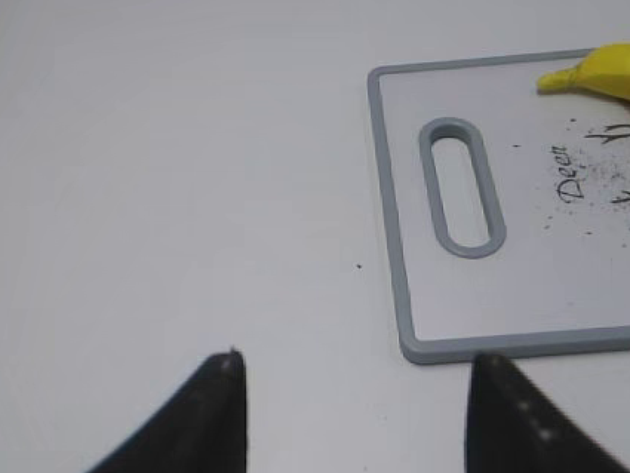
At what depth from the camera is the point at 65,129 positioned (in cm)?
50.1

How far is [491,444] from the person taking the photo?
103 mm

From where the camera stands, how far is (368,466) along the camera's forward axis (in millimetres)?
344

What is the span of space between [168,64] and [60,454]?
289 millimetres

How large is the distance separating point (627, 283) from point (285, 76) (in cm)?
27.0

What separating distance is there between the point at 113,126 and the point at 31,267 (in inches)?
4.64

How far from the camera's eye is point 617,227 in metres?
0.41

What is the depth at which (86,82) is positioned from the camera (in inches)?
20.86

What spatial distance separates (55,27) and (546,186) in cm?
39.1

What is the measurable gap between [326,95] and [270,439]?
24.6 centimetres

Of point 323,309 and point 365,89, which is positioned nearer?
point 323,309

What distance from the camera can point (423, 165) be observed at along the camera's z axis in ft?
1.47

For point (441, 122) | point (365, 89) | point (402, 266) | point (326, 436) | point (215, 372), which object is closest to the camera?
point (215, 372)

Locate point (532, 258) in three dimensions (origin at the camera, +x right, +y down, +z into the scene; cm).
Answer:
(12.1, 1.2, 39.9)

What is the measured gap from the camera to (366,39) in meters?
0.54

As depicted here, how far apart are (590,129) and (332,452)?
0.26 metres

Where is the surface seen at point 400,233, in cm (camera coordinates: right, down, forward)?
(5.0, -0.2, 41.9)

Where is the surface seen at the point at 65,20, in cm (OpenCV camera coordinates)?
(-19.5, -17.0, 57.7)

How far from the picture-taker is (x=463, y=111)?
47.4cm

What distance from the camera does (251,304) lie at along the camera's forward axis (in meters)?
0.40

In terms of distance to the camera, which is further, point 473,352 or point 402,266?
point 402,266

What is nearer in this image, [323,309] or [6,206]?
[323,309]

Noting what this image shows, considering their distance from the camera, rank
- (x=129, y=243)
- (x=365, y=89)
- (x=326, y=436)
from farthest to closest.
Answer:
(x=365, y=89), (x=129, y=243), (x=326, y=436)
